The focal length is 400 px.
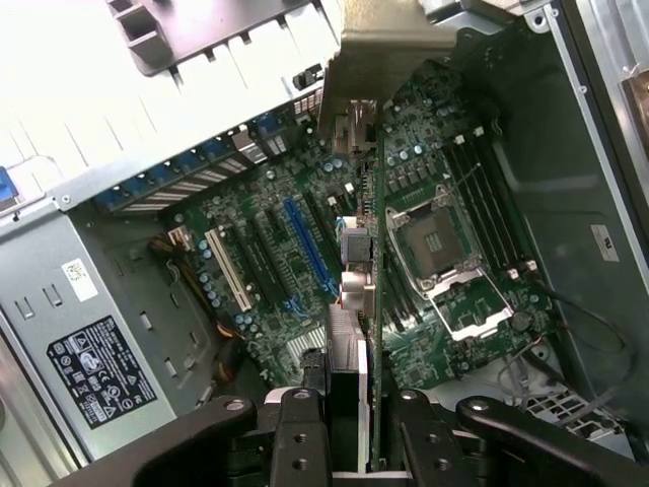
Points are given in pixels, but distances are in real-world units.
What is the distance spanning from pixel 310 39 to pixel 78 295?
0.317m

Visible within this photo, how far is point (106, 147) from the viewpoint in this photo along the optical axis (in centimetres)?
40.5

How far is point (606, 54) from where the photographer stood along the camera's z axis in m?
0.413

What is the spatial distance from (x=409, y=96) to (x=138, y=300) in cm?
30.6

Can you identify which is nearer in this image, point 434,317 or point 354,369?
point 354,369

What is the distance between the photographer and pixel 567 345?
429mm

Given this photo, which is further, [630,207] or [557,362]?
[557,362]

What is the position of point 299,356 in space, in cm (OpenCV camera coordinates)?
(-2.4, 11.0, 40.8)

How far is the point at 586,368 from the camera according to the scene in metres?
0.415

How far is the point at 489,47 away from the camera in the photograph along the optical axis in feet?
0.970

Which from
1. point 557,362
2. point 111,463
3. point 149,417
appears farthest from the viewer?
point 557,362

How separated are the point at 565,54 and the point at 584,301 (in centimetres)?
22.5

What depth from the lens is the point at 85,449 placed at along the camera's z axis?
0.869 feet

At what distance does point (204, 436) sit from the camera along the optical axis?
0.301ft

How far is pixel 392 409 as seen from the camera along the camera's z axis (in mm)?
110

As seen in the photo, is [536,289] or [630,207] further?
[536,289]

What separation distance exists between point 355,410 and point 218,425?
4.4 centimetres

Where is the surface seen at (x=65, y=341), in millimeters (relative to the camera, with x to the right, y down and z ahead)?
(-168, 60, 257)

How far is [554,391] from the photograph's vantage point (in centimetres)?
43.0

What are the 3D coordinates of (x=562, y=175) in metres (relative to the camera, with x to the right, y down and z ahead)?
(0.189, -0.058, 0.314)

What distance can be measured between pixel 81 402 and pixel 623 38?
0.591m

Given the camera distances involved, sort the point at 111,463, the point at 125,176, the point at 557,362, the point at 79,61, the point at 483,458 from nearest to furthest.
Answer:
the point at 111,463
the point at 483,458
the point at 125,176
the point at 79,61
the point at 557,362

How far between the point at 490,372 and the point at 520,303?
0.081 m
